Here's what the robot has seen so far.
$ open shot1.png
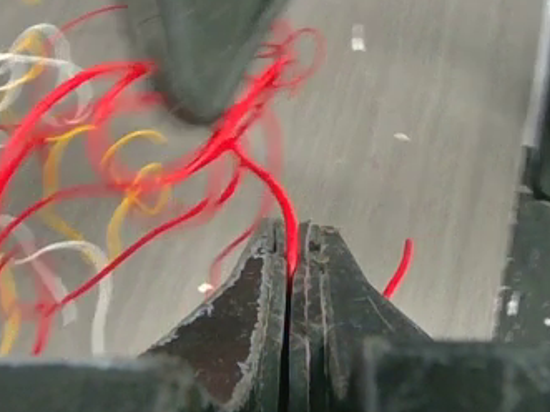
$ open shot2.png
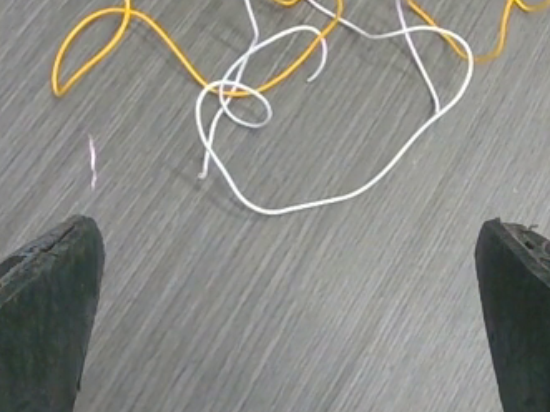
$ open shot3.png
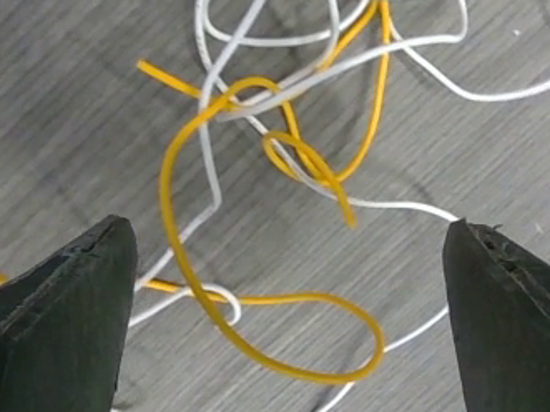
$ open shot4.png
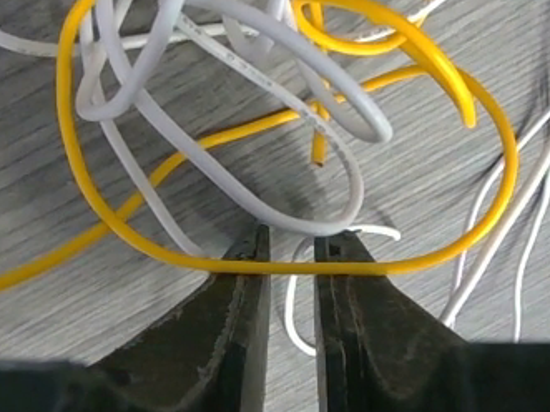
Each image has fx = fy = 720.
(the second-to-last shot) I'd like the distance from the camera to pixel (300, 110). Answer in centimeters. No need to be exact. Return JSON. {"value_cm": 19}
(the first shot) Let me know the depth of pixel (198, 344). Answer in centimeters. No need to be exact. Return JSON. {"value_cm": 8}
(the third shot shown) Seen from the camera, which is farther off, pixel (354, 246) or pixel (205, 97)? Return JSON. {"value": "pixel (354, 246)"}
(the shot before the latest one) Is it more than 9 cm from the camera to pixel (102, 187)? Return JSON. {"value": true}
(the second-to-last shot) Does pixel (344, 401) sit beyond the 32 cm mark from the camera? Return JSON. {"value": false}
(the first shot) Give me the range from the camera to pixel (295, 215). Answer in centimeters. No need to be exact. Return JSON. {"value_cm": 48}
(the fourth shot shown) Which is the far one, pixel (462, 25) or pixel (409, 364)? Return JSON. {"value": "pixel (462, 25)"}
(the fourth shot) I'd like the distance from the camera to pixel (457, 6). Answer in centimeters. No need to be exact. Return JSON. {"value_cm": 13}
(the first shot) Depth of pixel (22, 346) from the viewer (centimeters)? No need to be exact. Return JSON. {"value_cm": 41}
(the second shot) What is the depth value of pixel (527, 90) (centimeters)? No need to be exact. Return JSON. {"value_cm": 34}
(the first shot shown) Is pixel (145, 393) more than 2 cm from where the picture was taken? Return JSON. {"value": true}
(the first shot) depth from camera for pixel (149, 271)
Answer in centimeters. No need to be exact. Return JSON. {"value_cm": 44}
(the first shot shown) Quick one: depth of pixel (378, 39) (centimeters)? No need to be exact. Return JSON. {"value_cm": 56}
